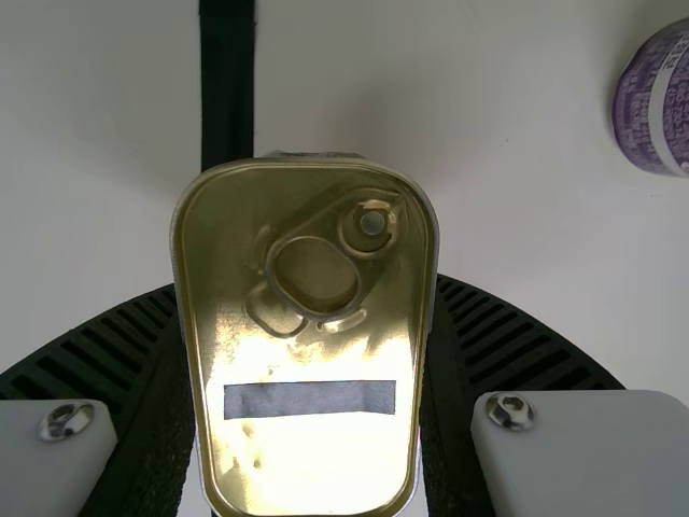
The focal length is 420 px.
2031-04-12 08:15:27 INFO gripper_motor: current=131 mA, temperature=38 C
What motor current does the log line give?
The log line gives a motor current of 131 mA.
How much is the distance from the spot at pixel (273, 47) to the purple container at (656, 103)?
It comes to 13.2 centimeters.
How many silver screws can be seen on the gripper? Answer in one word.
Two
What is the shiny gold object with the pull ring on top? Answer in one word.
Tin
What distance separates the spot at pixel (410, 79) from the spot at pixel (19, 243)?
I'd say 16.3 centimeters.
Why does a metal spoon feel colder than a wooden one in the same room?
Metal conducts heat away from your hand faster than wood does.
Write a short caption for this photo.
Gripper holding a gold pull-ring tin
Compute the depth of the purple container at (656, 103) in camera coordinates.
I'd say 14.1 centimeters.
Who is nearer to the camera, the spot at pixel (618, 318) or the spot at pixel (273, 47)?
Pretty sure it's the spot at pixel (273, 47).
